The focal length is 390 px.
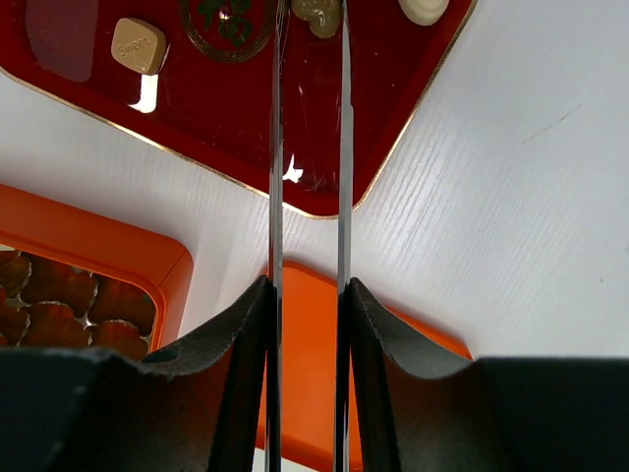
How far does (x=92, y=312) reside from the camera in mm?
247

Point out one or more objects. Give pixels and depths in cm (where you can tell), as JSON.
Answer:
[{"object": "red tray", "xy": [198, 109], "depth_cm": 23.6}, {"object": "tan chocolate", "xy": [319, 13]}]

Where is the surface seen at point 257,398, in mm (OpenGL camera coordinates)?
(-15, -41, -96)

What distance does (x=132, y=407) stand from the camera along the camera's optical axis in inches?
1.52

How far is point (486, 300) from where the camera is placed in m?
0.29

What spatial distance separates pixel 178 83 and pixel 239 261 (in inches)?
4.89

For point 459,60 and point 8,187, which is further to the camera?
point 8,187

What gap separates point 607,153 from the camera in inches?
9.41

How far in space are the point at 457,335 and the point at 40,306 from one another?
0.984 ft

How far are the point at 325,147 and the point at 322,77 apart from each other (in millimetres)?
42

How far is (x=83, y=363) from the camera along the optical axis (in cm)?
3.3

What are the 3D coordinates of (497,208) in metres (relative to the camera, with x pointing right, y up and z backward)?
(0.122, 0.018, -0.257)

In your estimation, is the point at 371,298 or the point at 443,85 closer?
the point at 371,298

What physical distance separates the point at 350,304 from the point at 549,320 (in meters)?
0.25

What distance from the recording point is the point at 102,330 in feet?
0.86

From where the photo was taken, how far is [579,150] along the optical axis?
0.24 meters

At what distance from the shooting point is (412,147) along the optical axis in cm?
24.2

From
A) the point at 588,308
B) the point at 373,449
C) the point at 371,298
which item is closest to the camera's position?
the point at 373,449
